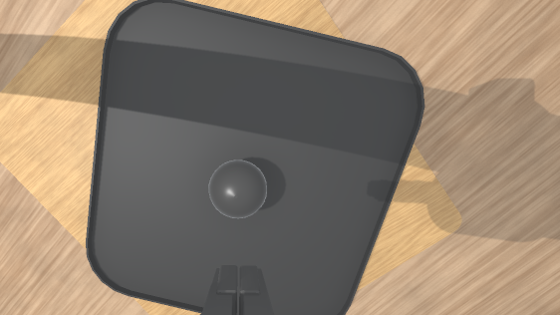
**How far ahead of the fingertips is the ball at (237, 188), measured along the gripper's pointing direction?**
0.147 m.

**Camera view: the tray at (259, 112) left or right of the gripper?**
Right.

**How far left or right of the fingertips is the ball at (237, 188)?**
Left 0.002 m.

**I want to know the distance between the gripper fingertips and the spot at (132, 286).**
0.283 m.

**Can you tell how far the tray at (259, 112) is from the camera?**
0.286 m.

